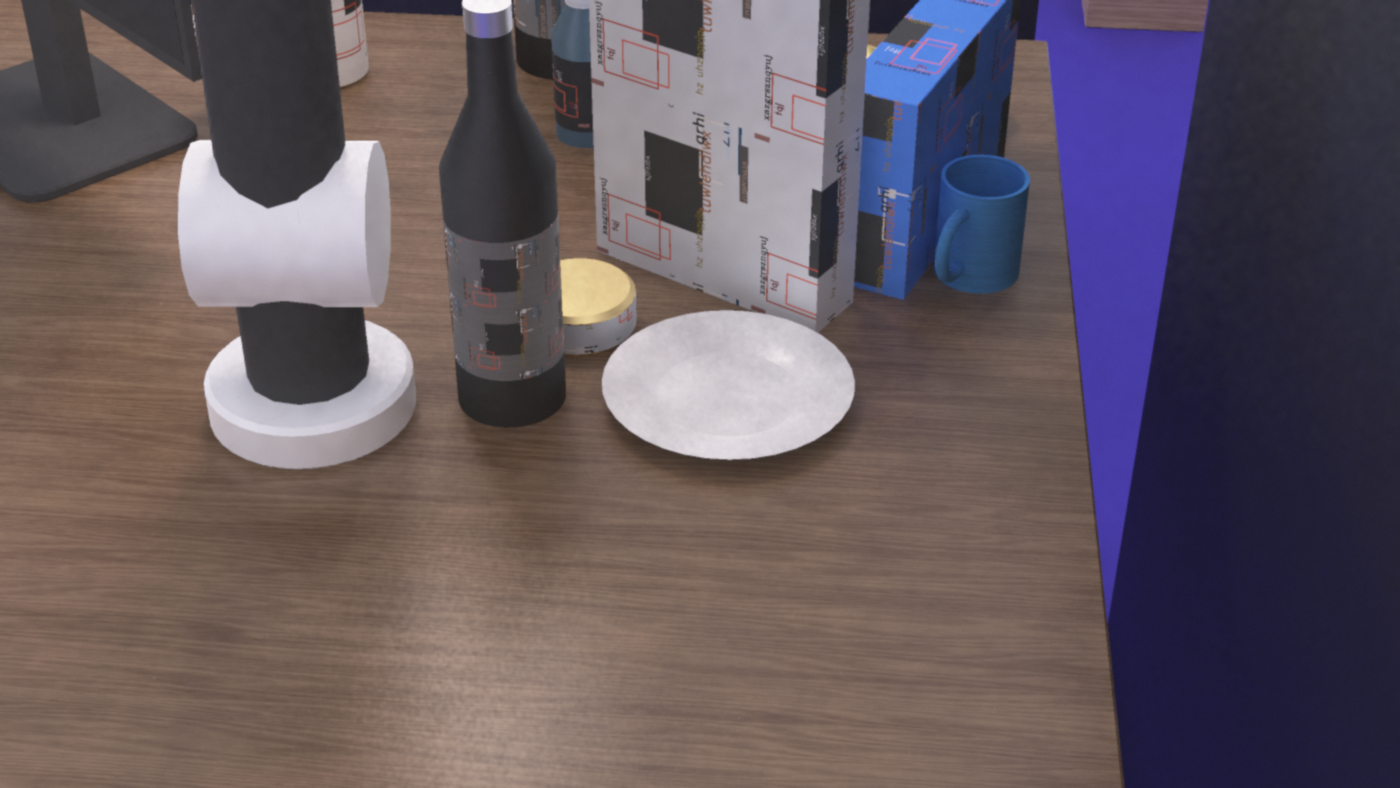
> Quick check: how far is the mug at [981, 223] from the spot at [568, 257]?
0.3 metres
> The spot at [514, 46] is how far from the camera?
1.9 metres
> Let me check the distance from the plate at [728, 384] to the bottle at [502, 238].
0.2 metres
> Distance of the spot at [818, 180] relative to the spot at [327, 202]?
0.3 metres
